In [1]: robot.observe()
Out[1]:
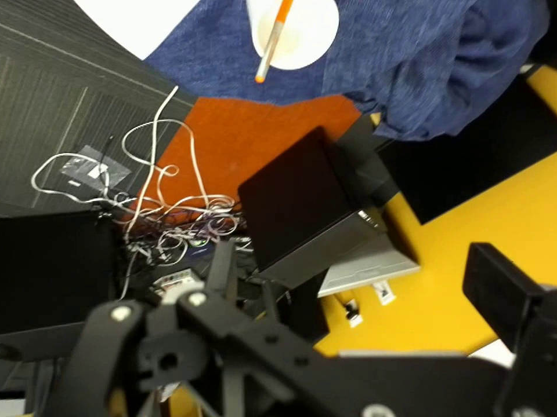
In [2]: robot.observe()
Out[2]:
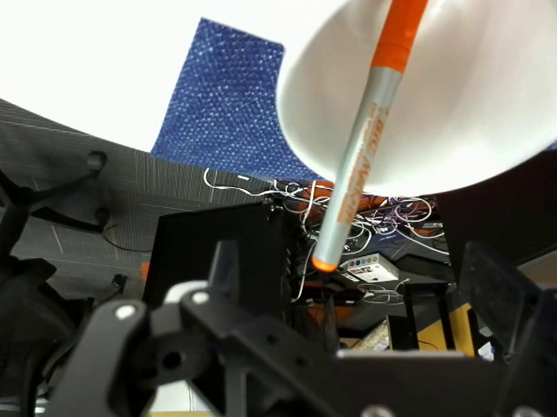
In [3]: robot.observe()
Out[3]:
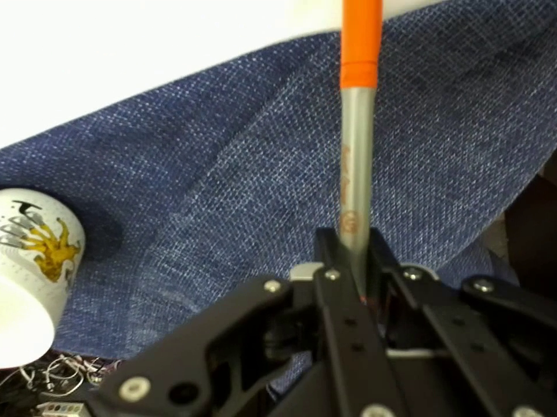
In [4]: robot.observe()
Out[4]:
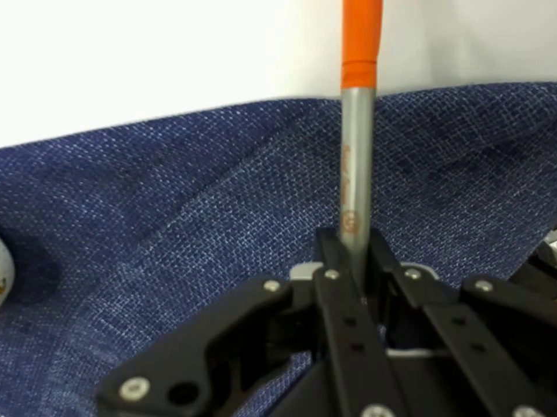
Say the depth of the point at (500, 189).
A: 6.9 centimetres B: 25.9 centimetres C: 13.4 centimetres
B
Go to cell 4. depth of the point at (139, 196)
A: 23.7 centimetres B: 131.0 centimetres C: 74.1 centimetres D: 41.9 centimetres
A
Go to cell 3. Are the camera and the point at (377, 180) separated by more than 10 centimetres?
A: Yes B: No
A
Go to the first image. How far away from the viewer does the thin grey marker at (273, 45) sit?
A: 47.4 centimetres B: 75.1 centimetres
A
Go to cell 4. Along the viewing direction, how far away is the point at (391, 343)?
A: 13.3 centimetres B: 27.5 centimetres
A
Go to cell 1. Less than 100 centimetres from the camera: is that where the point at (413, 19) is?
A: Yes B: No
A
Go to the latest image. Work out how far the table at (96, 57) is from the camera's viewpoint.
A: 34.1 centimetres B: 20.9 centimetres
B
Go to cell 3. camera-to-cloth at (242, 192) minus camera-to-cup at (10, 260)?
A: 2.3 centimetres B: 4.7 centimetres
B
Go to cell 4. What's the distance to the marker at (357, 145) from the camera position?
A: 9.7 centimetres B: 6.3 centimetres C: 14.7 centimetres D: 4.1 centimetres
C
